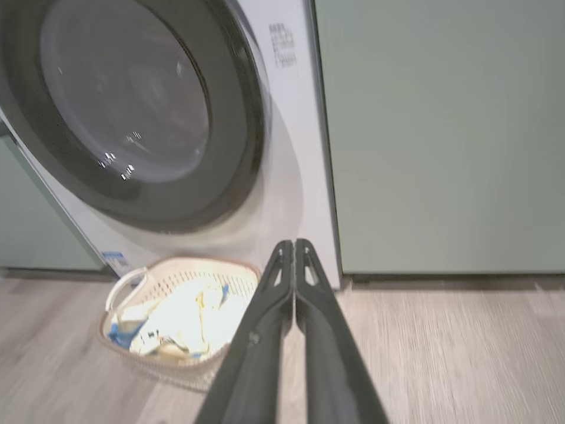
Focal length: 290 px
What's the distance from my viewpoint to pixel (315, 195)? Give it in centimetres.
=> 49.7 cm
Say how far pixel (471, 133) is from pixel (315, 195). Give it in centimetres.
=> 24.8 cm
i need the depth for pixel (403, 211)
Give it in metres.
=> 0.483 m
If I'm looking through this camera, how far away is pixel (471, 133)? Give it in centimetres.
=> 38.7 cm
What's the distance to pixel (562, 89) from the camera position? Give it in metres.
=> 0.334 m
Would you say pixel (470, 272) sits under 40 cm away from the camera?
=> No
